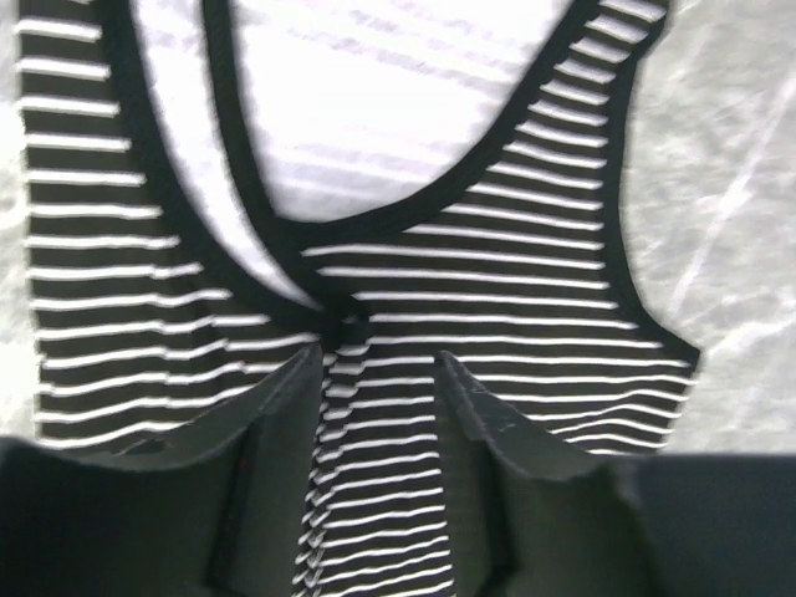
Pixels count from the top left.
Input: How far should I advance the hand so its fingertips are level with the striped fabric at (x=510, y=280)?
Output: 2.7 in along the approach axis.
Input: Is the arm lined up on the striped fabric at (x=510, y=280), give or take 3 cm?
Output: No.
